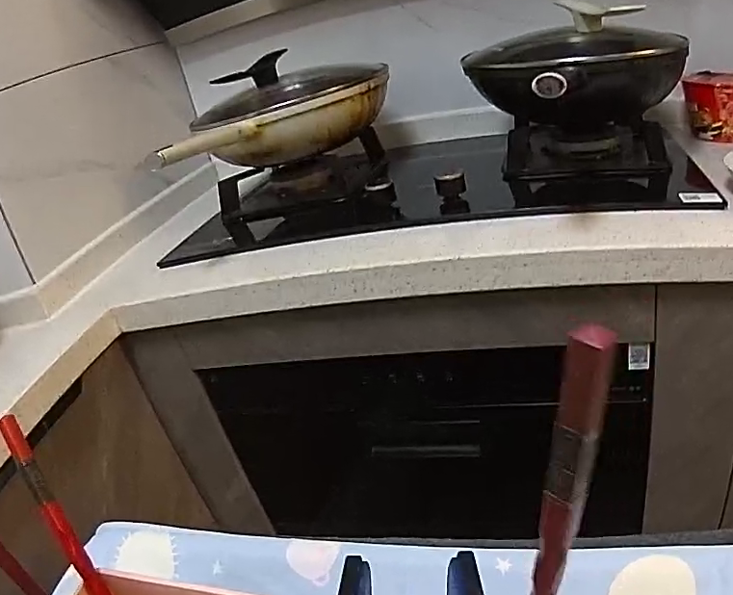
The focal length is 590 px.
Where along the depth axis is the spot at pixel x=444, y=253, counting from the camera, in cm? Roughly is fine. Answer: 63 cm.
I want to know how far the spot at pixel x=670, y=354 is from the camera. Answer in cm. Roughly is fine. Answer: 60 cm.
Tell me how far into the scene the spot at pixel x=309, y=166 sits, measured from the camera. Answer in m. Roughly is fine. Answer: 0.95 m.
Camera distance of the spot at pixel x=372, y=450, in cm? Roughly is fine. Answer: 80 cm.
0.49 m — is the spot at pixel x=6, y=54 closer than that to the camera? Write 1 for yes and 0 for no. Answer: 0
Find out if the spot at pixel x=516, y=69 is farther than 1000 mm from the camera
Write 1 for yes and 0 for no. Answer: 0
